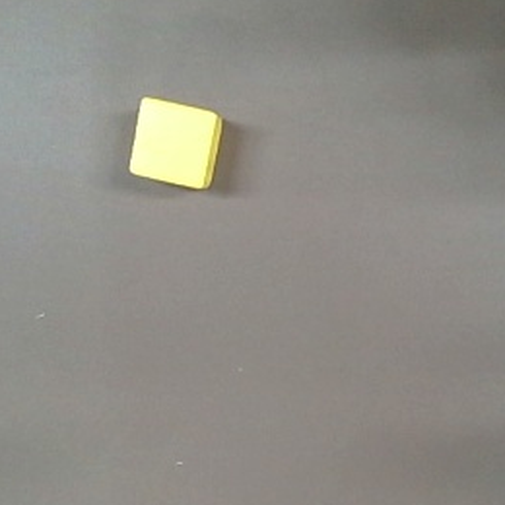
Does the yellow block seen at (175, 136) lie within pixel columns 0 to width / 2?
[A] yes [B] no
[A] yes
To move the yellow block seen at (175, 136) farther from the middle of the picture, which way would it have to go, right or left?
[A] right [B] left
[B] left
